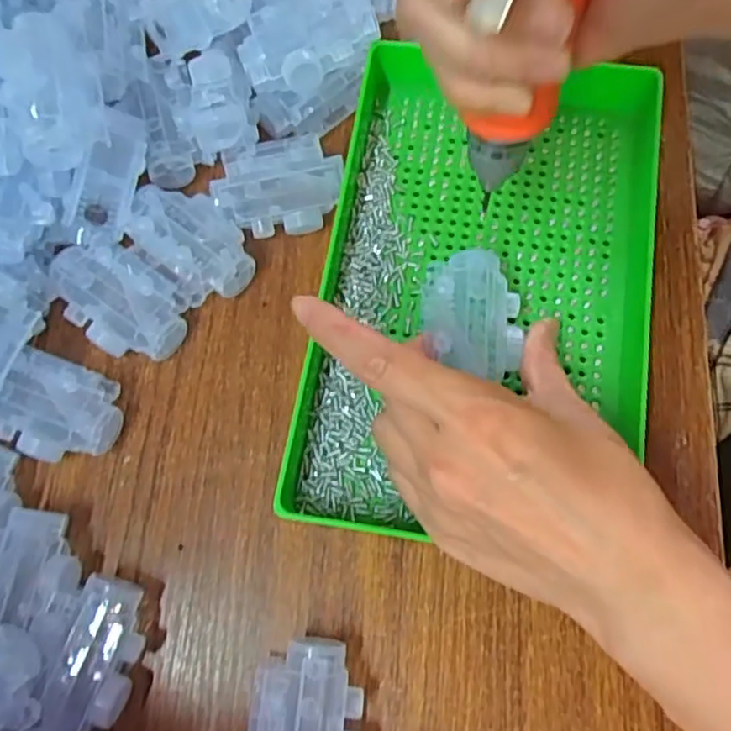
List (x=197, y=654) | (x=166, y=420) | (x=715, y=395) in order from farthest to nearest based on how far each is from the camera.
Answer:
(x=715, y=395) → (x=166, y=420) → (x=197, y=654)

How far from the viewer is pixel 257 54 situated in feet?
1.043

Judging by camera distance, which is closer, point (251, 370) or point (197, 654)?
point (197, 654)

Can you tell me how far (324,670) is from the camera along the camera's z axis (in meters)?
0.255

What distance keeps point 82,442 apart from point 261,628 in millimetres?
118

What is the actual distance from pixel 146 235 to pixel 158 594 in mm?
171

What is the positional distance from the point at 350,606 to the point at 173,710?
8.9 centimetres

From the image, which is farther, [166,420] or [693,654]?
[166,420]

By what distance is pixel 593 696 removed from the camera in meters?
0.276

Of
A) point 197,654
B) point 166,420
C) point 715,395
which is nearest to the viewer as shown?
point 197,654

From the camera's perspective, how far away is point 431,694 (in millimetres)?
276

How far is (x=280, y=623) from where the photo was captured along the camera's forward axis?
0.287m

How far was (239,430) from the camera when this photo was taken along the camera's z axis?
1.027 ft

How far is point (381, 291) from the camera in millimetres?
316

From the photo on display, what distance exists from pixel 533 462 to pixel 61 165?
245 mm

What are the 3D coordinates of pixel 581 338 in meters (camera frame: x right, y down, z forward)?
(0.104, -0.013, 0.308)

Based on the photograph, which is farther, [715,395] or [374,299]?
[715,395]

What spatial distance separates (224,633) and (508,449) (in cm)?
15.9

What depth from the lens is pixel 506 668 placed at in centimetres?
27.7

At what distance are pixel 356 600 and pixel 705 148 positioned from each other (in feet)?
1.533

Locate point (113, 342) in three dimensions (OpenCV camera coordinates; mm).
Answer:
(-123, -11, 310)

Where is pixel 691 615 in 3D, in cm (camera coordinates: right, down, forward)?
(10.3, 7.9, 20.0)

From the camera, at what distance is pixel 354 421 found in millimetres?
297
